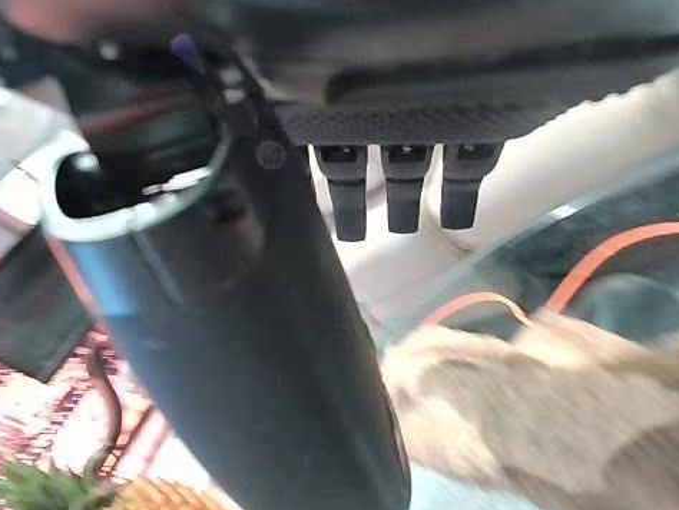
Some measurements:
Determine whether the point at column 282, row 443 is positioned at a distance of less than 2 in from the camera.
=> Nope.
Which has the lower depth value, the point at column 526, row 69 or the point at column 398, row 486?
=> That would be the point at column 526, row 69.
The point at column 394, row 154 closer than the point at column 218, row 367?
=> Nope.
